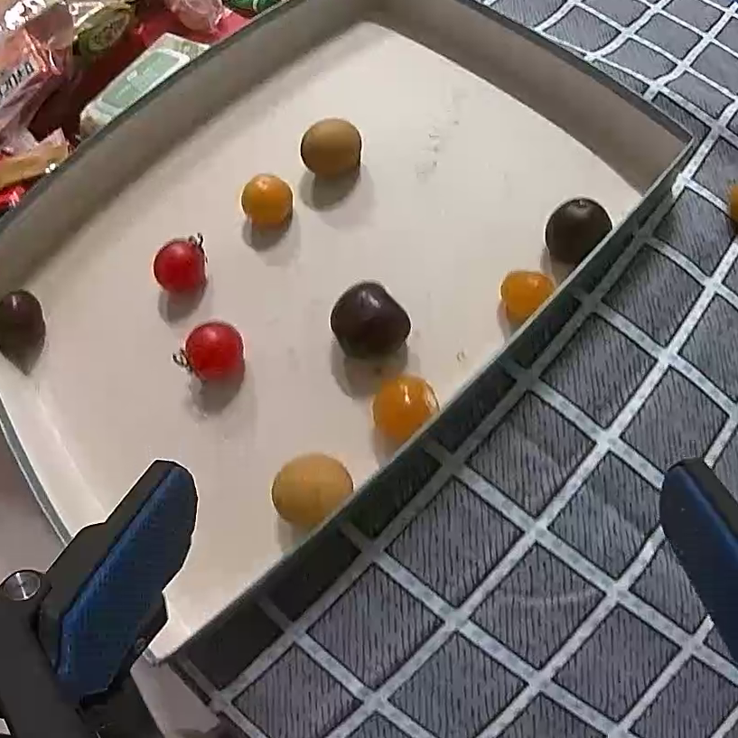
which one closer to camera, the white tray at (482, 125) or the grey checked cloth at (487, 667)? grey checked cloth
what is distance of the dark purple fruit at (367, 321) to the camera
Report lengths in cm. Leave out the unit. 19.5
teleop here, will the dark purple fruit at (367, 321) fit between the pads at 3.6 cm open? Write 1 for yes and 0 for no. 1
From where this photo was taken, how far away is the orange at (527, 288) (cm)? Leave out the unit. 20.5
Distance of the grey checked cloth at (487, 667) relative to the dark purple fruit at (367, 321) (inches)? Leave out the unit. 5.2
